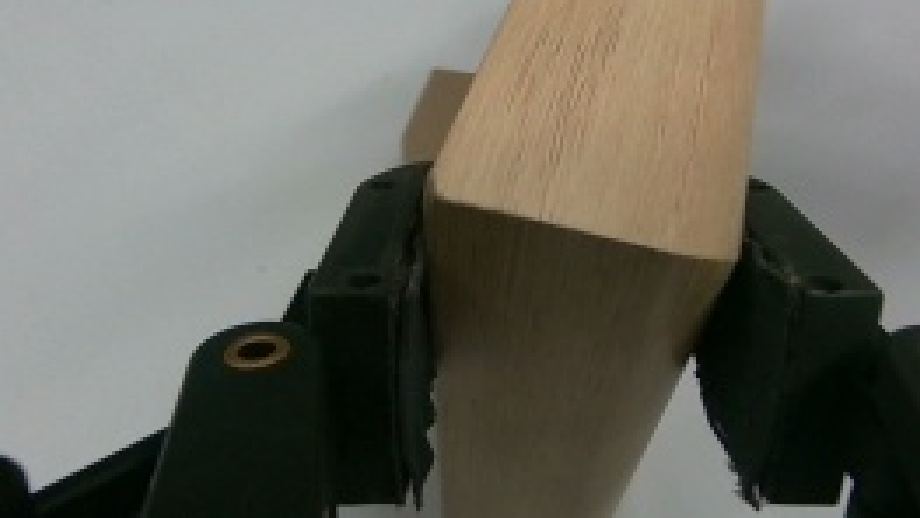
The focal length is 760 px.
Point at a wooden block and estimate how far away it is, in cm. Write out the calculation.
Position in the image: (589, 173)
Edge pixels: (438, 164), (744, 194)
Size in pixels = √((744 - 438)² + (194 - 164)²) = 307 px
Physical size ≈ 3.2 cm
Depth = focal length · physical size / size in pixels = 760 · 3.2 / 307 = 7.9 cm
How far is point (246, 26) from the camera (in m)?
0.275
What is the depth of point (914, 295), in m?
0.208
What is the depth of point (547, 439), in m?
0.097
